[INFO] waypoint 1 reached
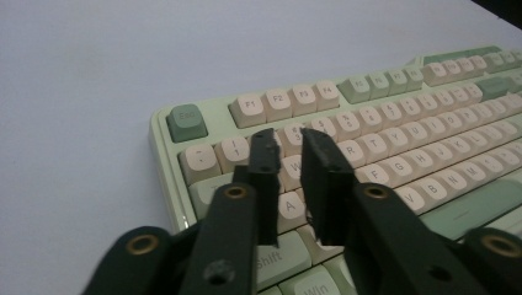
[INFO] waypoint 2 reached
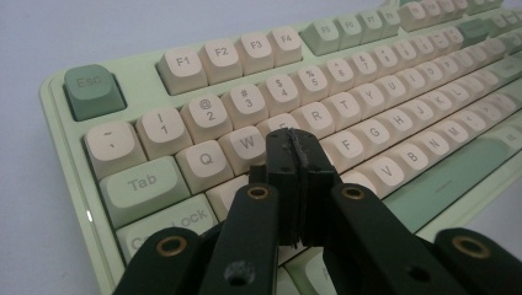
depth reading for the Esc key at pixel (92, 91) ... 4.0in.
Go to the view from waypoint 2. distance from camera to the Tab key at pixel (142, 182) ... 3.6in.
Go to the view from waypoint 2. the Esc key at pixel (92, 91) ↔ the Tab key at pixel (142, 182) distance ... 1.6in.
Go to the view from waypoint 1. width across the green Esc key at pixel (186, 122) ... 0.8in.
